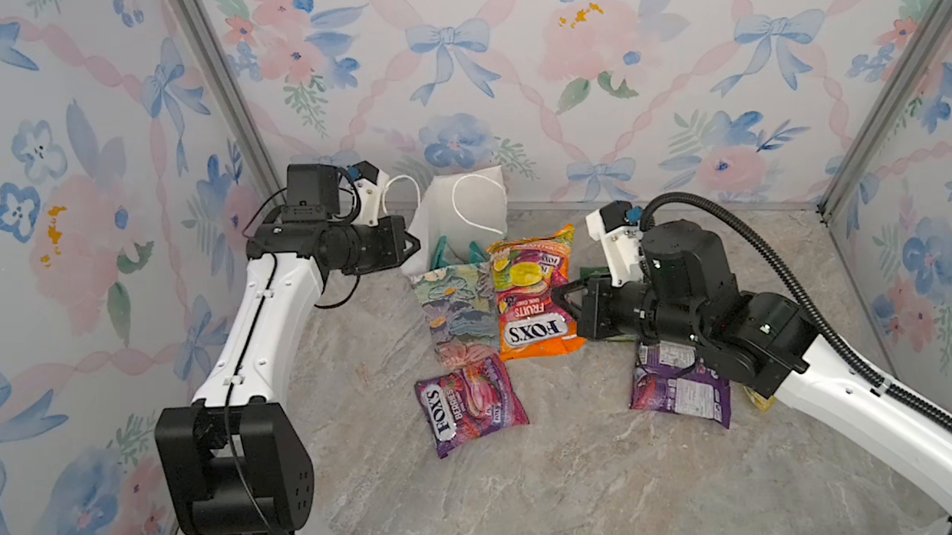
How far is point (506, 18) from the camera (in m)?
0.96
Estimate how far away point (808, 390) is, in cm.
47.1
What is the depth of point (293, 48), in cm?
98.9
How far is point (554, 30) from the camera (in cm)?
97.0
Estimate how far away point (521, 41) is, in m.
0.99
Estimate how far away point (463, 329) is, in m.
0.92
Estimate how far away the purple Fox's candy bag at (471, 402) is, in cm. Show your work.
Endpoints: (457, 368), (485, 437)
True size ≈ 12.1 cm
Size in the image = √((485 - 457)² + (437 - 368)²) = 74 px
Focal length ≈ 570 px
Distance from the camera = focal length × true size / size in the image = 570 × 12.1 / 74 = 93.2 cm
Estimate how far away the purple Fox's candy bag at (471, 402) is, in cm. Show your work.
Endpoints: (428, 419), (514, 385)
True size ≈ 14.7 cm
Size in the image = √((514 - 428)² + (419 - 385)²) = 92 px
Distance from the camera = focal length × true size / size in the image = 570 × 14.7 / 92 = 91.1 cm
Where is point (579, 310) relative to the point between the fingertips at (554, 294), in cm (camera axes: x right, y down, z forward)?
2.8, 1.7, -2.5
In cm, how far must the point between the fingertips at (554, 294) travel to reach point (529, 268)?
4.7
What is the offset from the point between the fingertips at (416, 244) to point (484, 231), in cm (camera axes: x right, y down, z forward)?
10.2, -1.8, -1.7
